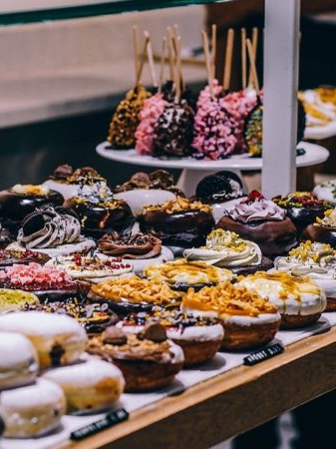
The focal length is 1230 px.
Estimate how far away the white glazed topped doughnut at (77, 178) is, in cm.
287.1
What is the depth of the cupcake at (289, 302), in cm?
214.8
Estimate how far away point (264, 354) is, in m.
2.020
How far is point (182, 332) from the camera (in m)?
1.944
